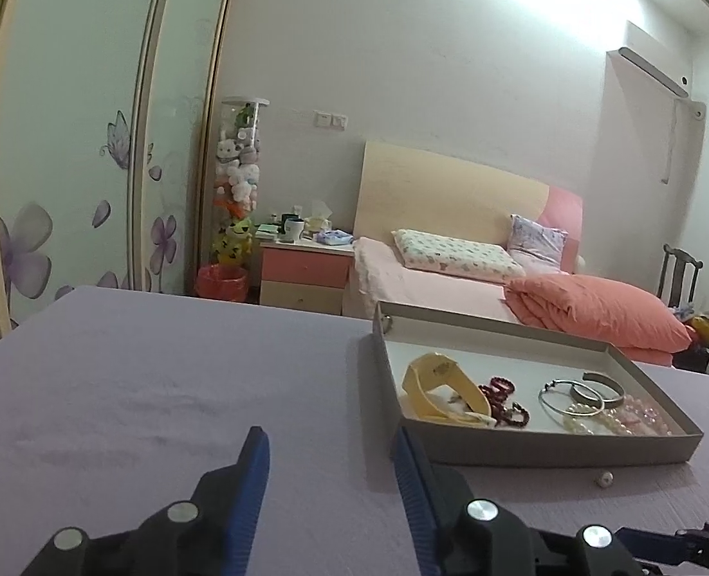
Input: Along the viewing direction, how far away is pixel column 217, row 125?
Output: 196 cm
Input: Camera-to-pixel column 207, row 28 range?
Output: 162 cm
Input: What is the true 3D distance from pixel column 217, row 125 to pixel column 417, row 429?
Output: 214 cm
Input: If I drew a straight line from pixel column 565, row 236 to pixel column 213, row 413, how long would it be?
Output: 251 cm
Input: What depth would a depth sensor at the camera report for pixel column 127, row 315?
Output: 37 cm
Input: camera to pixel column 565, row 236 distance pls
Output: 226 cm
Input: How far away does pixel column 213, row 413 sit from the point where this was shot?
Output: 25 cm
